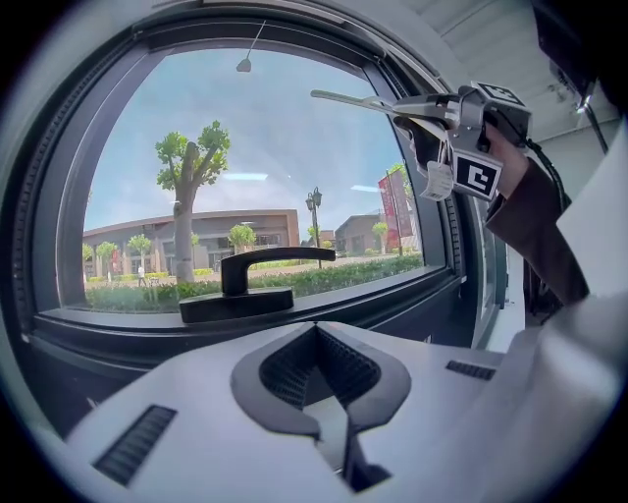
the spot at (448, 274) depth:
241 mm
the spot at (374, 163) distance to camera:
279 mm
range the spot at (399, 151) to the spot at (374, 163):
127 mm
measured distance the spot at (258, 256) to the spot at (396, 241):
271 mm
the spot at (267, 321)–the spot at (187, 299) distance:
89 mm
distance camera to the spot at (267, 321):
129 mm
